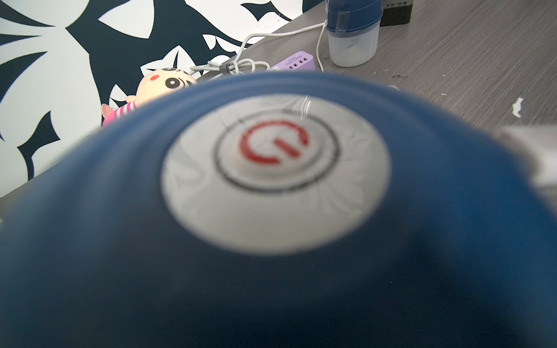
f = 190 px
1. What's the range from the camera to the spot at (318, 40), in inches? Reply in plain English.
The spot at (318, 40) lies at roughly 17.6 inches from the camera.
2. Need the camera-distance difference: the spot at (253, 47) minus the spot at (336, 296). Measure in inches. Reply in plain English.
From the viewpoint, the spot at (253, 47) is farther than the spot at (336, 296) by approximately 17.5 inches.
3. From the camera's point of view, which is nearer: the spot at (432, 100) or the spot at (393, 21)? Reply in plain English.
Between the spot at (432, 100) and the spot at (393, 21), the one that comes first in depth is the spot at (432, 100).
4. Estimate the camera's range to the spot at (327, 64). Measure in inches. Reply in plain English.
The estimated depth of the spot at (327, 64) from the camera is 14.9 inches.
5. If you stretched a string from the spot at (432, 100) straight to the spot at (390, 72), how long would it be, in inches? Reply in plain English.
From the spot at (432, 100) to the spot at (390, 72) it is 3.5 inches.
